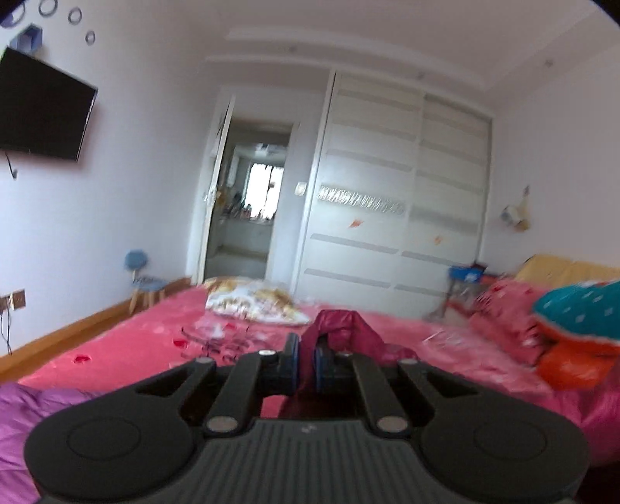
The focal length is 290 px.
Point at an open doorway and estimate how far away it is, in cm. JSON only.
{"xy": [252, 206], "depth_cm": 278.3}
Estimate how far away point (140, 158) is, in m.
1.58
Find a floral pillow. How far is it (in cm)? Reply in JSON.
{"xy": [252, 301], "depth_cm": 93.7}
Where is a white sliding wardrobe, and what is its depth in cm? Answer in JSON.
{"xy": [399, 209], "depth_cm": 212.1}
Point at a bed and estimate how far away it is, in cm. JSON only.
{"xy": [128, 349], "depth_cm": 57.2}
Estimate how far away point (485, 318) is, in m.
1.25
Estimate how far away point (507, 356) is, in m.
0.97
